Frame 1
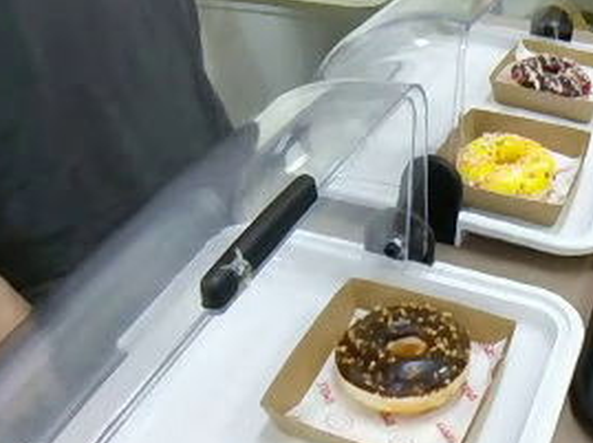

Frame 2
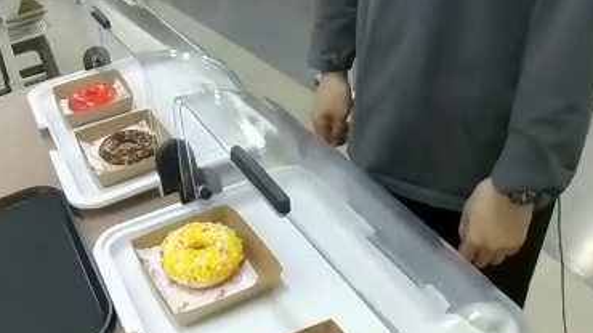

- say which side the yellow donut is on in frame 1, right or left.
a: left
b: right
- b: right
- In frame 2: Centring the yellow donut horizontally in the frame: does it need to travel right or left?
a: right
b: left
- a: right
